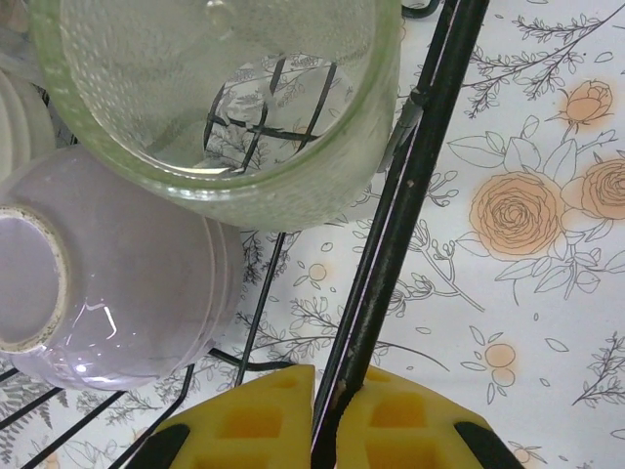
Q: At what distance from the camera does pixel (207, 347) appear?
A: It's 176 mm away.
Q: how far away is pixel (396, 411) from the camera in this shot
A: 71 mm or so.
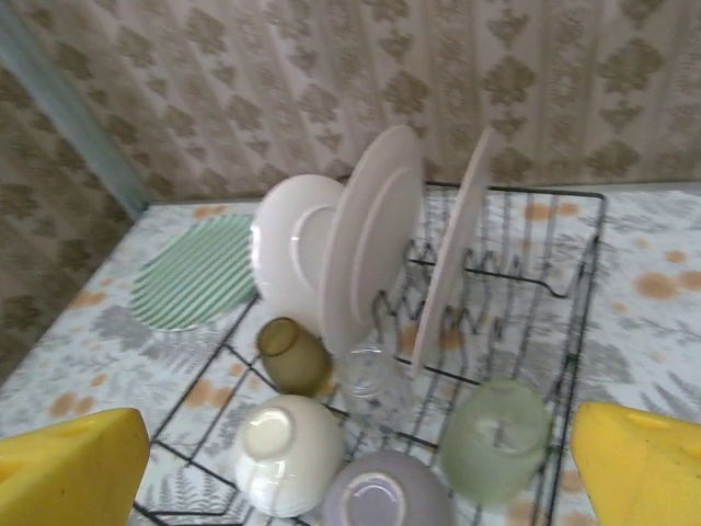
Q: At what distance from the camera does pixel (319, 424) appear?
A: It's 407 mm away.
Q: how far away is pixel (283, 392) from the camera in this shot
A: 471 mm or so.
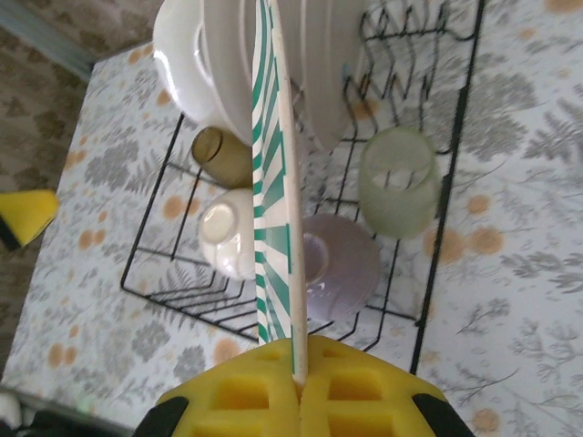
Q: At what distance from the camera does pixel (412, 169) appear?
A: It's 267 mm away.
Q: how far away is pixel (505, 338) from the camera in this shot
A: 323 mm or so.
